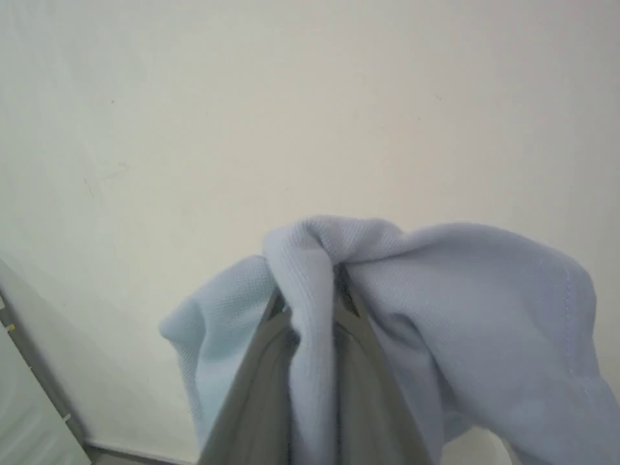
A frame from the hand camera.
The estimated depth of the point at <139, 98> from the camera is 21.4 in.
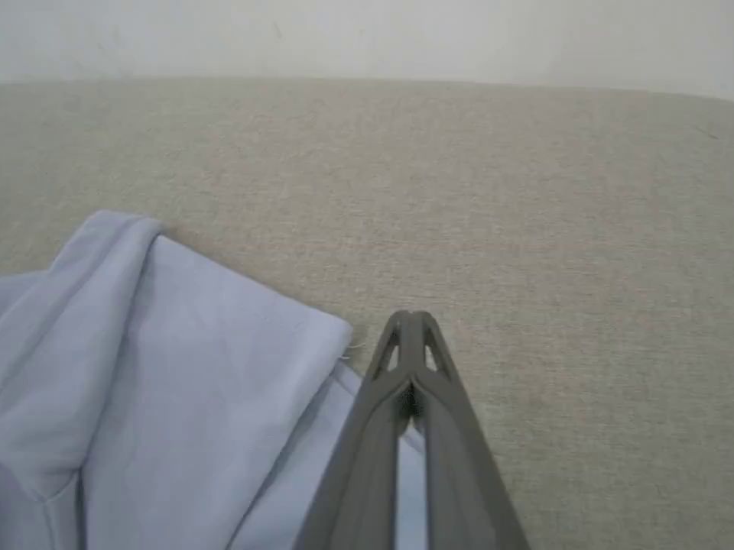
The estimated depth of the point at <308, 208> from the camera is 10.2 in.
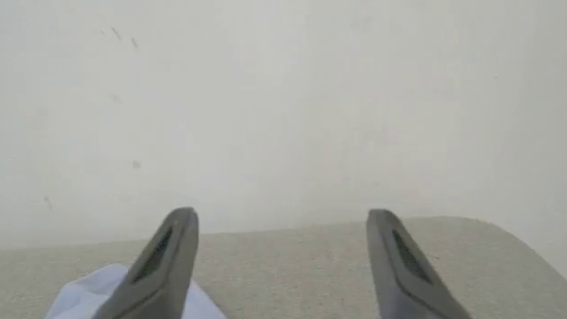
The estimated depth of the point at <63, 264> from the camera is 17.6 in.
